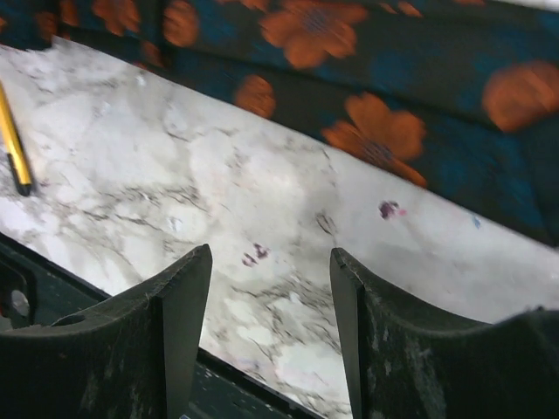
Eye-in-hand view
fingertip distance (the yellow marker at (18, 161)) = 0.271 metres
